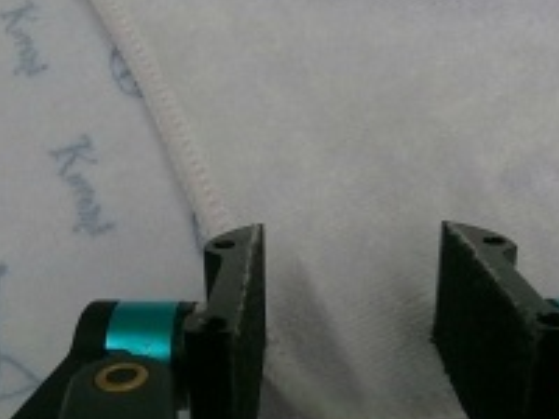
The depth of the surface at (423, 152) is 13.6 centimeters.
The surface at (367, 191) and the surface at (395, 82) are 3.0 centimeters apart.
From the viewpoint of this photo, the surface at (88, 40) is 16.5 centimeters away.
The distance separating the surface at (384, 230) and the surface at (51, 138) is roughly 8.3 centimeters.
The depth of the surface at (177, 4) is 16.5 centimeters.
